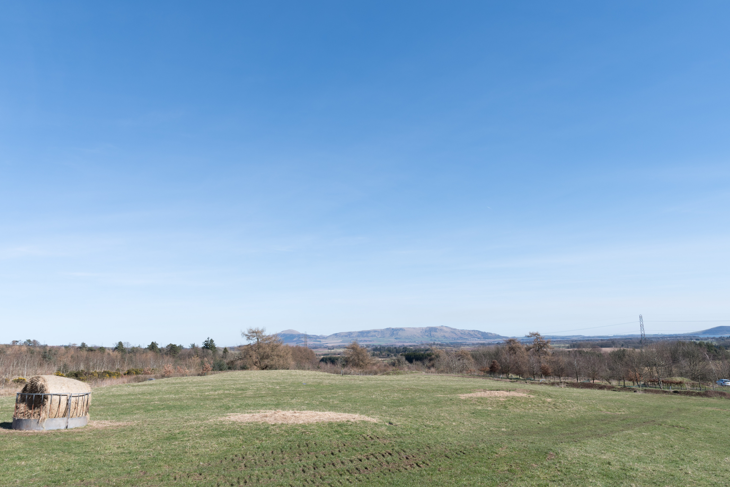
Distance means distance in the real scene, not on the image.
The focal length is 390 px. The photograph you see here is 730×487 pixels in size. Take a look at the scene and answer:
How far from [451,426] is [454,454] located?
7.02 m

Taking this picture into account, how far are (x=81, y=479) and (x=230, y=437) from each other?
7769 mm

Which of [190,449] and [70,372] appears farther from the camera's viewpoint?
[70,372]

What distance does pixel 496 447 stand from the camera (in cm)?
2124

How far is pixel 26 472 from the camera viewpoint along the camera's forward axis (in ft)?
47.2

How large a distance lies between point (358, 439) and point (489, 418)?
13.4 meters

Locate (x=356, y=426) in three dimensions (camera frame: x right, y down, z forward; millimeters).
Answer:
(-535, 11474, 24072)

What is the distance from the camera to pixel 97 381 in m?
62.0

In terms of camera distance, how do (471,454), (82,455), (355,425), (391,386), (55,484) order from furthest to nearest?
(391,386) > (355,425) > (471,454) > (82,455) > (55,484)

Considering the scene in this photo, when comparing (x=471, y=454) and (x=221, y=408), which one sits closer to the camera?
(x=471, y=454)

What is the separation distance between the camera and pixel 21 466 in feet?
49.0

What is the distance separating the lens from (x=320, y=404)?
33.2 meters

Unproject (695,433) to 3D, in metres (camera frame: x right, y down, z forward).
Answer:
(23.44, 13.67, 28.01)

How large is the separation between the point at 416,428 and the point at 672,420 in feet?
76.1

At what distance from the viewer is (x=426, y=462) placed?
60.4 ft

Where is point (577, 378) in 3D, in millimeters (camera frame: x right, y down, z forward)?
(42320, 27442, 78674)

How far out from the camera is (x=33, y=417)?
20587 mm

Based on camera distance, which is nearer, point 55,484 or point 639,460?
point 55,484

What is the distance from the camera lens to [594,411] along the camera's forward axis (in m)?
35.8

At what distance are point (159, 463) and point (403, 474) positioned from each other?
10.4m

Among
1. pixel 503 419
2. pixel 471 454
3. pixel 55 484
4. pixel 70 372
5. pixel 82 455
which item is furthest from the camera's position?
pixel 70 372

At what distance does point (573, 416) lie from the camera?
33091mm

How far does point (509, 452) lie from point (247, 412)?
60.2 feet
